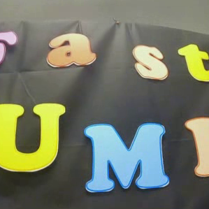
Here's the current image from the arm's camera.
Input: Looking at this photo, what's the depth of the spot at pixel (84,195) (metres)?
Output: The camera is 0.723 metres from the spot at pixel (84,195).
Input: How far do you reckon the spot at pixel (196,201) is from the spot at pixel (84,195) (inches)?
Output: Roughly 17.7 inches in a straight line.
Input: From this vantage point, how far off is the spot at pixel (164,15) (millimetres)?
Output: That's 1977 millimetres.
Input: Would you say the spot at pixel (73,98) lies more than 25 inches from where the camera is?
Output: Yes.
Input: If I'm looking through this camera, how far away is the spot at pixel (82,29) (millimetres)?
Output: It's about 1047 millimetres away.
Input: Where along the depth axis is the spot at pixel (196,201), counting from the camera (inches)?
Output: Somewhere near 30.7 inches.
